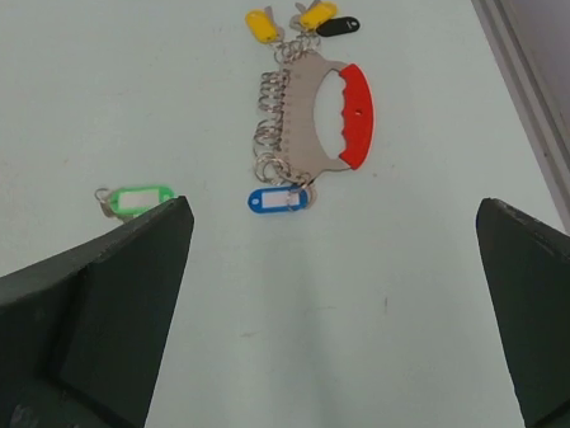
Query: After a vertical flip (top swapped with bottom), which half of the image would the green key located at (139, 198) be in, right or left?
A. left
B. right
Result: A
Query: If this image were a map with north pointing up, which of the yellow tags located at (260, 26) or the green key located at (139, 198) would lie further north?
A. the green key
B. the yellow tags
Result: B
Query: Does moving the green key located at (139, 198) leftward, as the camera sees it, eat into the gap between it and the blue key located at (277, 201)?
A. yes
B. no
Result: B
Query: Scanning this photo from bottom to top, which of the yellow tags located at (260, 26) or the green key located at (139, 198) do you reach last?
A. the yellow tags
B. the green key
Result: A
